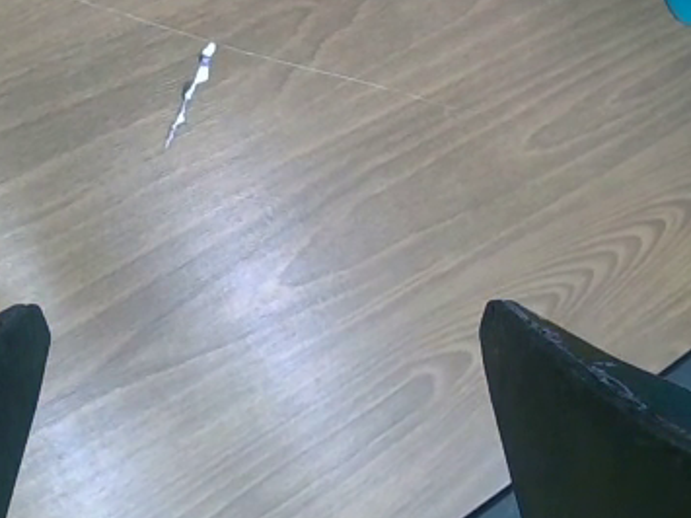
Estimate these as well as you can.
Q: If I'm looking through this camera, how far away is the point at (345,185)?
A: 33.2 cm
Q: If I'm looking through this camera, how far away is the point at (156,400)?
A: 29.0 cm
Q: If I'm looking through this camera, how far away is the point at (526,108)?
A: 38.4 cm
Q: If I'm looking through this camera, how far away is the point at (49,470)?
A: 27.0 cm
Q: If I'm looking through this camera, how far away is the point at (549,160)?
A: 39.1 cm
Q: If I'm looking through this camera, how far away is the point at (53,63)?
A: 27.1 cm
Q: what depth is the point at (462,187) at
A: 36.3 cm
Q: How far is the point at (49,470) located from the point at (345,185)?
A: 16.5 cm
